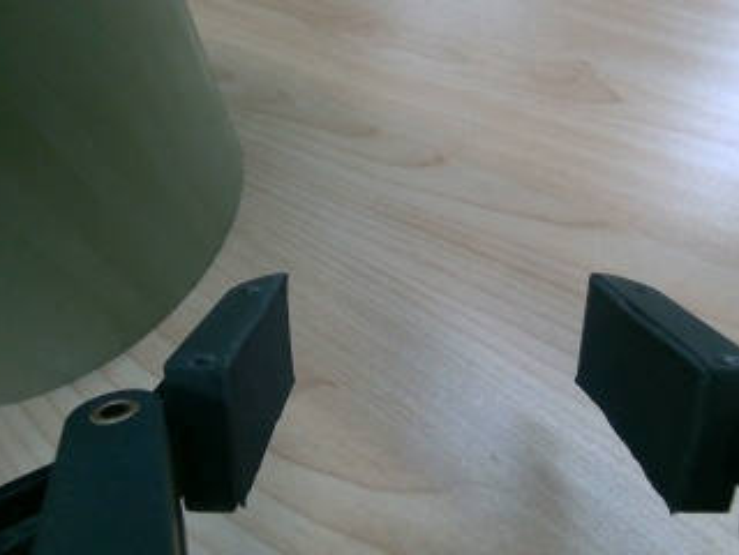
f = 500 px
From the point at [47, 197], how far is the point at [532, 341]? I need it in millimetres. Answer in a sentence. It comes to 139 millimeters.
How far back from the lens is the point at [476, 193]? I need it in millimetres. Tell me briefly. Maybe 186 millimeters.
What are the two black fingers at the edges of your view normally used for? Gripping and holding objects
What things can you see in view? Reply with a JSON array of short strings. ["green rounded object", "wood-grain surface", "black gripper fingers"]
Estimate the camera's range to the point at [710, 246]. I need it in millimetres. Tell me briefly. About 160 millimeters.
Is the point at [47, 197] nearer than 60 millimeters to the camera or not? No
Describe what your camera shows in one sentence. Two open black gripper fingers are over a light wood-grain surface, with part of a smooth, dull green rounded object at the upper left.
